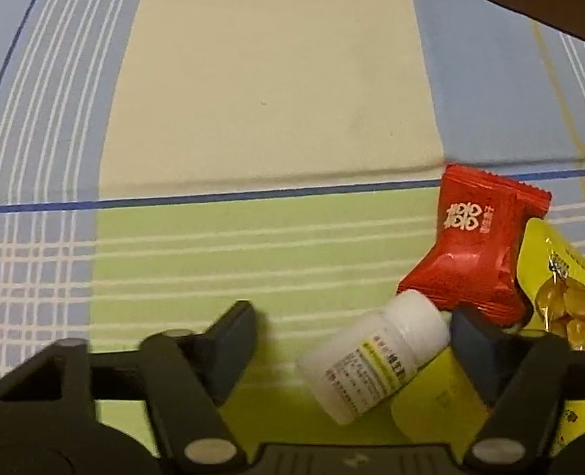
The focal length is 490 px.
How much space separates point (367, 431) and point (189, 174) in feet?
0.399

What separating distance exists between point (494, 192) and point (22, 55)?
24.3 cm

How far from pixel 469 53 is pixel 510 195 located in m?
0.087

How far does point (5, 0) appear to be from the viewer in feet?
0.780

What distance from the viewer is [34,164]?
0.201 metres

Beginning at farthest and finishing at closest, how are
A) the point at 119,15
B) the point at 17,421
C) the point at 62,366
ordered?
the point at 119,15
the point at 62,366
the point at 17,421

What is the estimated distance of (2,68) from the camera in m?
0.220

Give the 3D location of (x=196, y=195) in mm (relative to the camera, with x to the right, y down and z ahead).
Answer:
(-39, -16, 196)

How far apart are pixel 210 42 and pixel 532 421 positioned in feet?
0.700

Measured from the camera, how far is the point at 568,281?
159mm

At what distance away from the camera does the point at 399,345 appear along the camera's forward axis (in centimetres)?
15.1

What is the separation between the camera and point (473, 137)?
0.203 m

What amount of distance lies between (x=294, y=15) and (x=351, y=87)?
0.173 ft

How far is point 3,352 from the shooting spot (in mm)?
173

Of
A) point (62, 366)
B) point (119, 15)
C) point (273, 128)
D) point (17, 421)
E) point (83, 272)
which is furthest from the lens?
point (119, 15)

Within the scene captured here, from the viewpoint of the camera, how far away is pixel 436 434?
0.156 metres

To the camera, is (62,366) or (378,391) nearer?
(62,366)

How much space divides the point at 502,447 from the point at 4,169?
223 mm

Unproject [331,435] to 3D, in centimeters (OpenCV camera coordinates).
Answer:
(1.2, 7.1, 16.5)

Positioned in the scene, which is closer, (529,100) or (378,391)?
(378,391)

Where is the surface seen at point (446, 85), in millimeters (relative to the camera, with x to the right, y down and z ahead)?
(71, -71, 213)

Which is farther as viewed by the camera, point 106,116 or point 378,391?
point 106,116

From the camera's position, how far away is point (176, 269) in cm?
18.6
